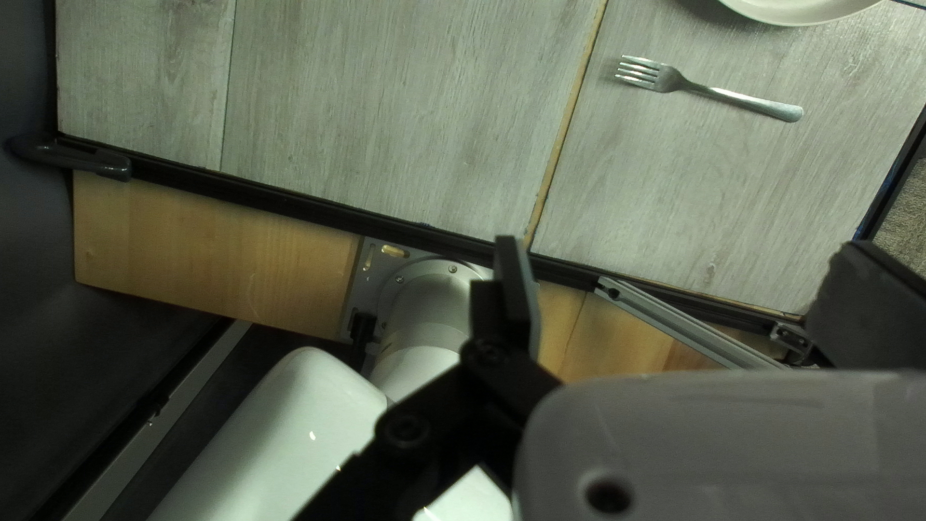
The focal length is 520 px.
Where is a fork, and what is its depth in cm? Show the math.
Location: (651, 75)
Opposite edges: (619, 66), (800, 117)
Size in the image = √((800 − 619)² + (117 − 66)²) = 188 px
Physical size ≈ 17.3 cm
Distance from the camera = focal length × physical size / size in the image = 520 × 17.3 / 188 = 47.9 cm
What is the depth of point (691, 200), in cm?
50.5
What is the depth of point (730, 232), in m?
0.514
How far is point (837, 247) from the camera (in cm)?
51.6
